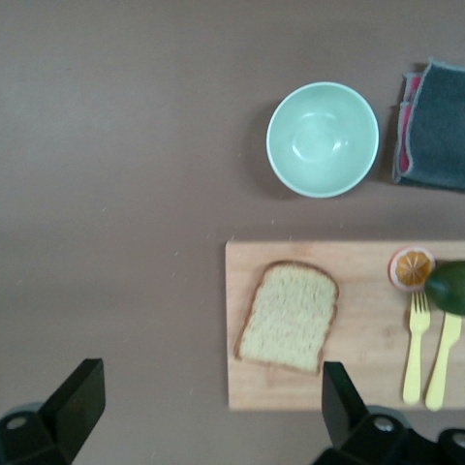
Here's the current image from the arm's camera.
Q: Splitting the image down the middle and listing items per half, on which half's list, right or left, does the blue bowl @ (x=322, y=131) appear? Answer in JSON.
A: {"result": "right"}
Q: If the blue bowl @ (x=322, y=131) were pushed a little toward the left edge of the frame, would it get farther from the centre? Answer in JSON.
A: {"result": "no"}
